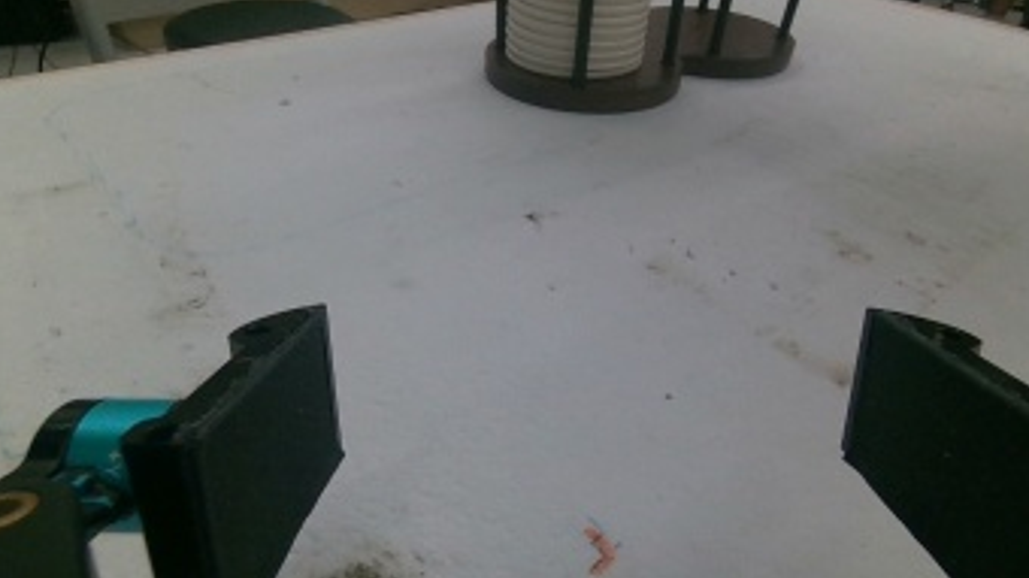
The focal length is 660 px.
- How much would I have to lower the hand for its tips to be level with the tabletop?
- 4.6 centimetres
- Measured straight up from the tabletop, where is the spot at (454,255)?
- 0.0 centimetres
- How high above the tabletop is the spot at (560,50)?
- 2.6 centimetres
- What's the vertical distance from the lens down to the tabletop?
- 12.4 centimetres
